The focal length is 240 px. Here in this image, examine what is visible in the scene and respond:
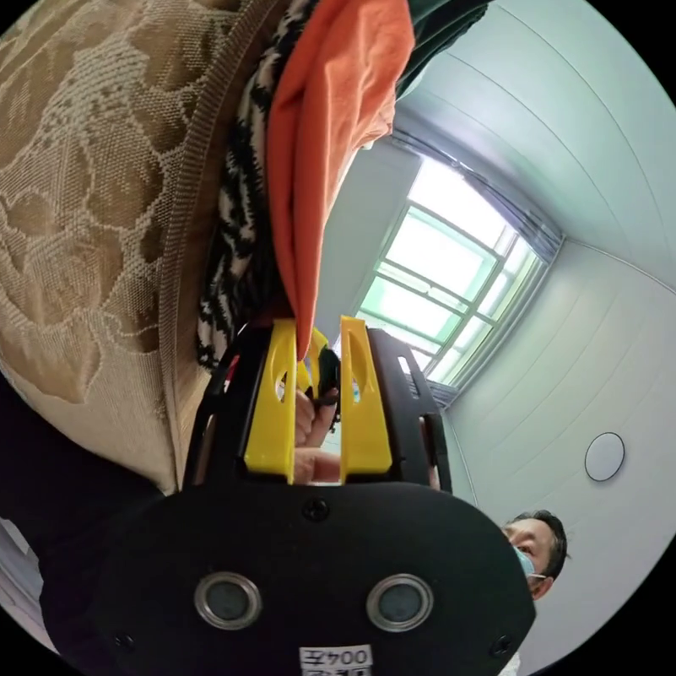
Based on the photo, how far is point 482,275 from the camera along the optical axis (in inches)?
103.58

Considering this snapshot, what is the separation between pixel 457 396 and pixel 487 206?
2.781 metres

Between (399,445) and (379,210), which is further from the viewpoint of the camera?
(379,210)

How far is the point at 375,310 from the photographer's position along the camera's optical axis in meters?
2.902

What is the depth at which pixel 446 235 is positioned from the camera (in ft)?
7.857

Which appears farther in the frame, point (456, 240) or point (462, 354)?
point (462, 354)

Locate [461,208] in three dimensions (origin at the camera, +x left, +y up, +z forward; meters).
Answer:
(-1.387, 1.383, 2.207)

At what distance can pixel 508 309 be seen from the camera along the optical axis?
2771 mm

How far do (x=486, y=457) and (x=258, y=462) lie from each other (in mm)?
3509

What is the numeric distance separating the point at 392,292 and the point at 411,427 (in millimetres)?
2825

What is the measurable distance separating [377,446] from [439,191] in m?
2.792

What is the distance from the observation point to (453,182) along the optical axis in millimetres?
2050

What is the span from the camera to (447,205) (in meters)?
2.195

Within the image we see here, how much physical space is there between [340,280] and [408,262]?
0.810 m

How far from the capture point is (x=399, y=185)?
2.094 metres

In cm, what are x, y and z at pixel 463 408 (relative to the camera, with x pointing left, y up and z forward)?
(-196.5, -109.1, 337.1)

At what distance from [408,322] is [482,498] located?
245.8cm

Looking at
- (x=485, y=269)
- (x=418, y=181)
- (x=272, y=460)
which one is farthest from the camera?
(x=485, y=269)

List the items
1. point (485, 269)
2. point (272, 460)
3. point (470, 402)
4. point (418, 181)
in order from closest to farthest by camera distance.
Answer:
point (272, 460) < point (418, 181) < point (485, 269) < point (470, 402)

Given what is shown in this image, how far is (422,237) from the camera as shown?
242.1cm

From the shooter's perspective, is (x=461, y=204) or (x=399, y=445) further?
(x=461, y=204)

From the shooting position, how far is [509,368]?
2.760 m

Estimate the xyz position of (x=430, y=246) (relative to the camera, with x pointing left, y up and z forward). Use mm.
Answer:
(-1066, 1009, 2476)
